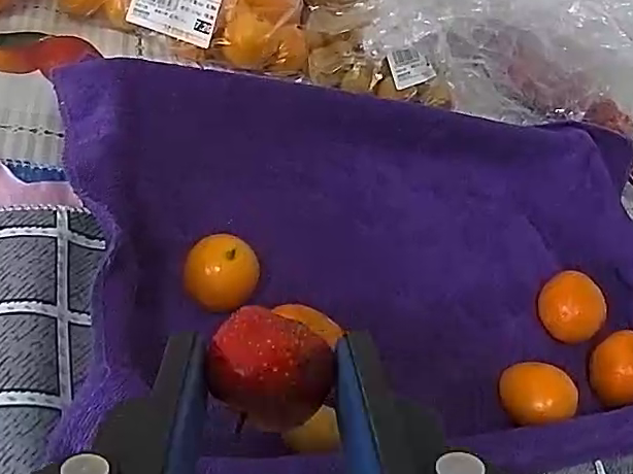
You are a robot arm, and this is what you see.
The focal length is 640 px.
### Give me the range from the camera to the small glossy tangerines at <572, 305>. Reply in plain English.
From the lens, the small glossy tangerines at <572, 305> is about 305 mm away.

### Give me the range from the camera to the dimpled red fruit at <268, 367>. Reply in plain English.
From the lens, the dimpled red fruit at <268, 367> is about 110 mm away.

### Give me the range from the camera to the plush purple towel tray at <382, 174>. Reply in plain English.
From the lens, the plush purple towel tray at <382, 174> is about 362 mm away.

### check: width of the dimpled red fruit at <268, 367> < 14 mm?
No.

### what is distance between the dimpled red fruit at <268, 367> and the plush purple towel tray at <382, 174>
Reply in plain English.
distance from the dimpled red fruit at <268, 367> to the plush purple towel tray at <382, 174> is roughly 264 mm

